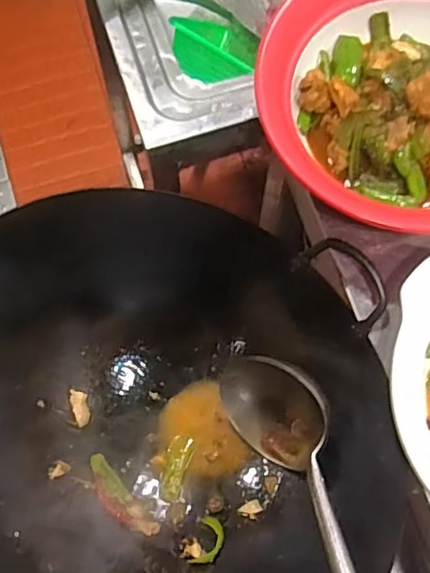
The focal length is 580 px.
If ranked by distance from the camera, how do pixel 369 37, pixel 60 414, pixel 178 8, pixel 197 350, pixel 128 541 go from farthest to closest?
1. pixel 178 8
2. pixel 369 37
3. pixel 197 350
4. pixel 60 414
5. pixel 128 541

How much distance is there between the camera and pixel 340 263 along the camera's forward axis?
0.61 metres

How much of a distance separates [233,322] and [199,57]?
1.466 ft

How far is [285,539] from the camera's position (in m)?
0.52

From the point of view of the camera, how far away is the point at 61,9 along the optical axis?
179.4cm

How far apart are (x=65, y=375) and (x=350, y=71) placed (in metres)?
0.42

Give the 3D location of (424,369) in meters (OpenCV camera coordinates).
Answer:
(0.195, 0.080, 0.535)

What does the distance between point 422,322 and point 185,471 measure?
27.2 cm

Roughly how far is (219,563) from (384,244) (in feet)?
1.20

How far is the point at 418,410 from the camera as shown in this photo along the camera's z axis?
1.684ft

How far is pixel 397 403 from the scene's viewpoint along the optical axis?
0.50 metres

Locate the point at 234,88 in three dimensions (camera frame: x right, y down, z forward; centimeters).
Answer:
(2.4, -23.4, 76.7)

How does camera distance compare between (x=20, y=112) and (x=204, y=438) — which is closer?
(x=204, y=438)

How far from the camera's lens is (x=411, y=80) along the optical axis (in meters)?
0.59

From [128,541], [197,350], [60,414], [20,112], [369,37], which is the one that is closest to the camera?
[128,541]

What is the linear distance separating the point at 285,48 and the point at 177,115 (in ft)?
0.57

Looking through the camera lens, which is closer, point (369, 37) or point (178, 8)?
point (369, 37)

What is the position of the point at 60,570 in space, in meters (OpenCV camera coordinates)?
(-0.129, 0.237, 0.447)

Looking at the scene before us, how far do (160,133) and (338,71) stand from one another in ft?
0.69

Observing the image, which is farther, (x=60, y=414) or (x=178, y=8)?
(x=178, y=8)

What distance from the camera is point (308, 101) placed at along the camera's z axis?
0.63m

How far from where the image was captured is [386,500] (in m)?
0.52

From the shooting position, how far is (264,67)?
60.5 cm
